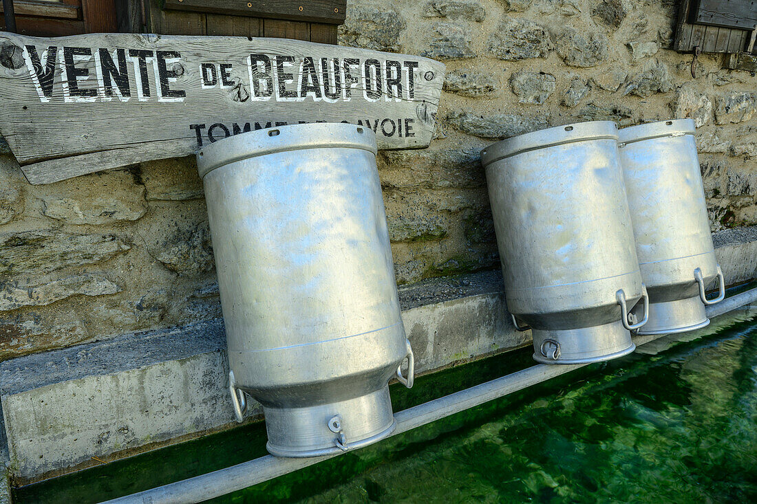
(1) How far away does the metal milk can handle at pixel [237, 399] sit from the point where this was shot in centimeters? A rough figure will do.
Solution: Approx. 119 centimeters
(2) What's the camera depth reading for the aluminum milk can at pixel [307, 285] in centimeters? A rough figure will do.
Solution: Approx. 110 centimeters
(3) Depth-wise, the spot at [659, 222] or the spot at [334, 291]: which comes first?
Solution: The spot at [334, 291]
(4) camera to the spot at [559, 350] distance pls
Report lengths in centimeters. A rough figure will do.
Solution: Approx. 145 centimeters
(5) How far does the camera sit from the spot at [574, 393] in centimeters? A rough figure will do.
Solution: Approx. 153 centimeters
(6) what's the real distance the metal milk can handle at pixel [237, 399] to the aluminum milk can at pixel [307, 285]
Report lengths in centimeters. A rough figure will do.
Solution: Approx. 26 centimeters
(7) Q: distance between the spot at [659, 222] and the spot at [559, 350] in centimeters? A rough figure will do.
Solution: Approx. 42 centimeters
